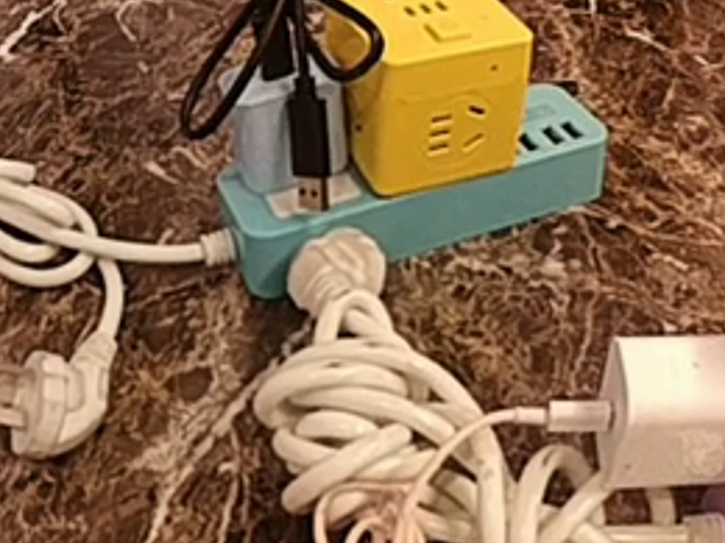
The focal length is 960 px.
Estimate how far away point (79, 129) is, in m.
0.462
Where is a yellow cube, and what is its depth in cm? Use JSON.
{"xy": [439, 109], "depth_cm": 32.5}
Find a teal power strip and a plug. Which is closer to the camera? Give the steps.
Teal power strip: at (559, 171), depth ≈ 36.8 cm
Plug: at (48, 399), depth ≈ 29.5 cm
Compare the depths: 29.5 < 36.8
Closer to the camera: plug
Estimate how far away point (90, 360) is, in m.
0.324
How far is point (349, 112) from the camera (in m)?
0.331
